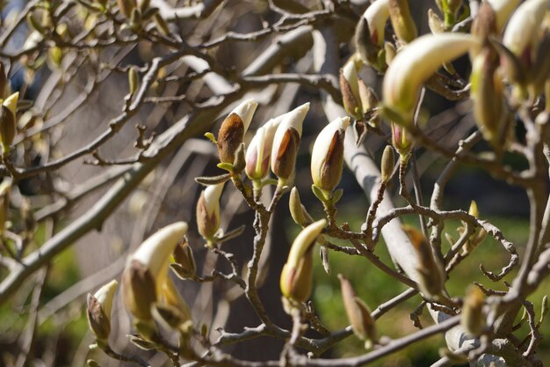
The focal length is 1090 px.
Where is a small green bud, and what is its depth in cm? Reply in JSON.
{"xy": [358, 313], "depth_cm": 64.4}
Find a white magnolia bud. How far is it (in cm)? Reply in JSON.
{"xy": [419, 69], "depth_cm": 58.2}
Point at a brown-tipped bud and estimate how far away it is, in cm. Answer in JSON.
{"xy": [488, 96], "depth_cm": 56.9}
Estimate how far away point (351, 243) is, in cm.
81.0
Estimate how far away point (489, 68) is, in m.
0.574
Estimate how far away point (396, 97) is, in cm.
58.5
